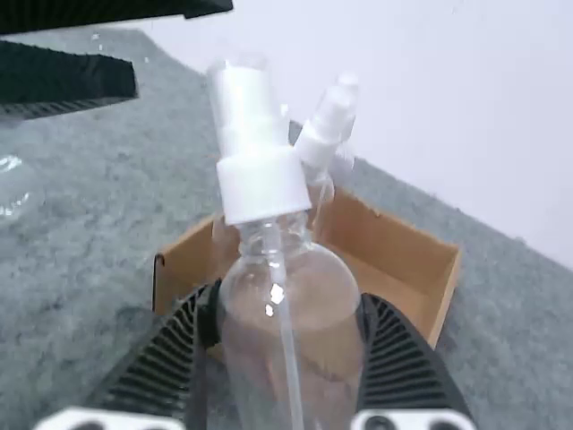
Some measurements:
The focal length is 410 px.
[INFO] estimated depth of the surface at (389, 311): 0.111 m
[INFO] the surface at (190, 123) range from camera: 0.483 m
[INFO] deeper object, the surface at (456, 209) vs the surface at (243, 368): The surface at (456, 209)
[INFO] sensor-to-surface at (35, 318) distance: 0.242 m
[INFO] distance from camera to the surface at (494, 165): 0.442 m
